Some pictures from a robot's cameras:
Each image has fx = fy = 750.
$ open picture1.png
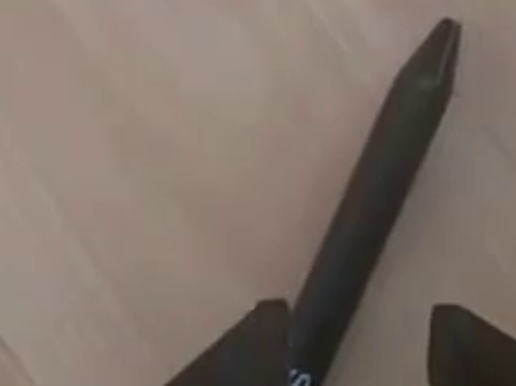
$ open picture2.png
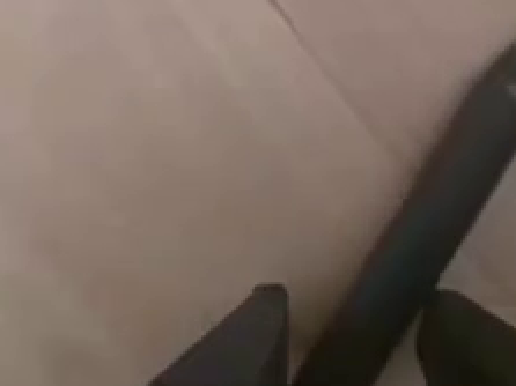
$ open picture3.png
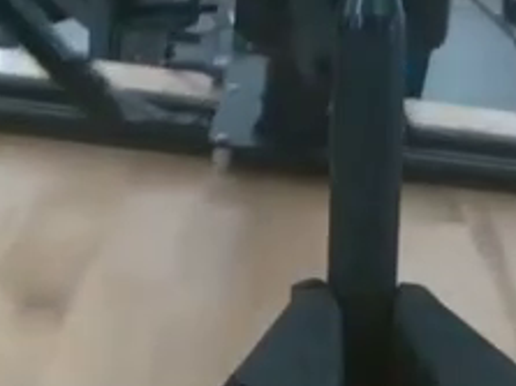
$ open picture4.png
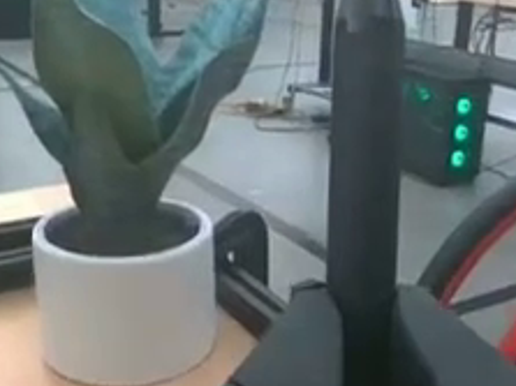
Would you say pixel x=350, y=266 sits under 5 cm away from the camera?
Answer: no
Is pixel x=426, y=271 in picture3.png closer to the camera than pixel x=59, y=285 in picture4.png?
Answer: no
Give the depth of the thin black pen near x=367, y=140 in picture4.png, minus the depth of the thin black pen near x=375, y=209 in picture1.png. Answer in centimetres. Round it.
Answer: -2 cm
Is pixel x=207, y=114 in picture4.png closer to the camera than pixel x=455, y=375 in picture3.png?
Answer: no
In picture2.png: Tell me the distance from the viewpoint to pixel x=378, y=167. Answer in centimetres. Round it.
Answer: approximately 10 cm
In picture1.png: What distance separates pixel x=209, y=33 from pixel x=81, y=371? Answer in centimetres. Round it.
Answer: approximately 7 cm
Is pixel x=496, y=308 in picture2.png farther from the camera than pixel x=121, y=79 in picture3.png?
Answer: no
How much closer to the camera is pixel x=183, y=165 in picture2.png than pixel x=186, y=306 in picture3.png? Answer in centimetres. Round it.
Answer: 29 cm
